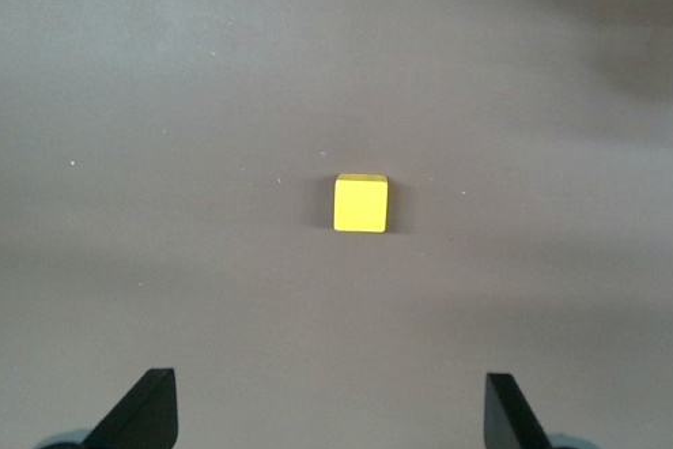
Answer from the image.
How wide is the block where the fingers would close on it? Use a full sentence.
In reality, the block is 52 mm wide.
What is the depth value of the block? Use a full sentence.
The estimated depth of the block from the camera is 497 mm.
